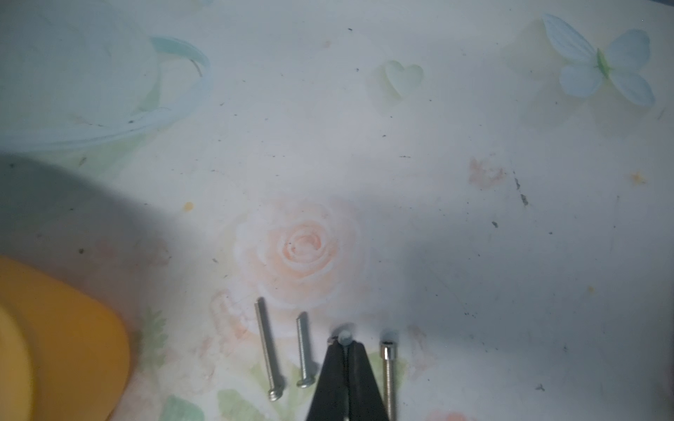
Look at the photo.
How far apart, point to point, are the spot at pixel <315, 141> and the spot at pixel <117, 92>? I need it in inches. 6.4 in
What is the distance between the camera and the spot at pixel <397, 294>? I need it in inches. 6.7 in
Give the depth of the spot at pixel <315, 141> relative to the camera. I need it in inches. 7.5 in
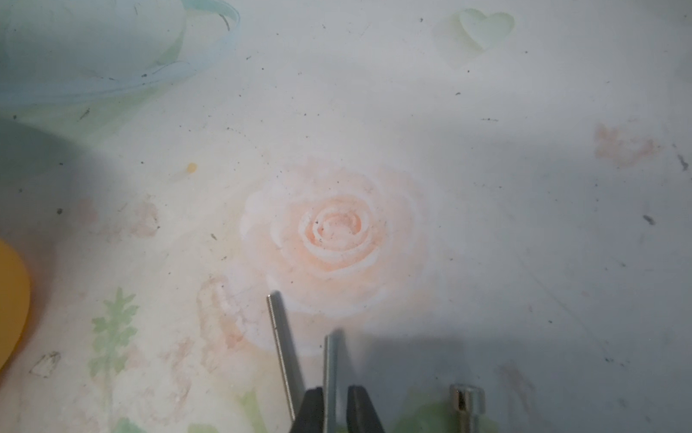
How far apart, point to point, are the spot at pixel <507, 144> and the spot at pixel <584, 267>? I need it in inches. 2.6 in
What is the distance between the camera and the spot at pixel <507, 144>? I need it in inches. 6.4 in
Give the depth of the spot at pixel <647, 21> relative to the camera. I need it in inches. 7.8 in
